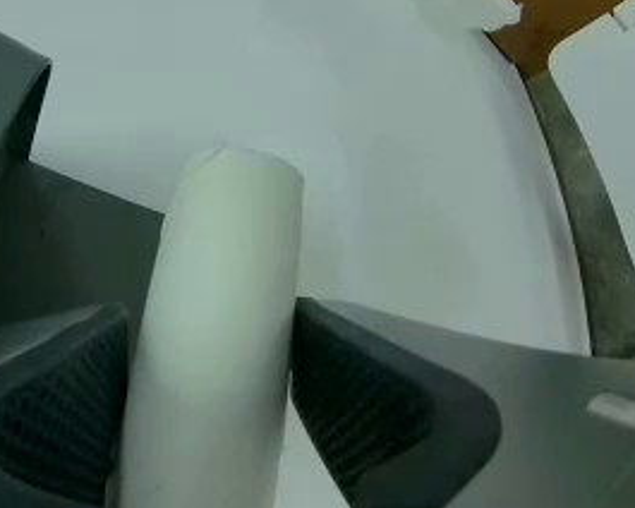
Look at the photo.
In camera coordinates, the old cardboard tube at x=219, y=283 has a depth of 8.8 cm.
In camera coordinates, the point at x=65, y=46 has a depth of 13.2 cm.
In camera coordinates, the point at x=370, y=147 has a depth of 30.9 cm.
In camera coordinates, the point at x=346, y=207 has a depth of 27.2 cm.
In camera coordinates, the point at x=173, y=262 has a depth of 8.9 cm.
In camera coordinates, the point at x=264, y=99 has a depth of 22.9 cm.
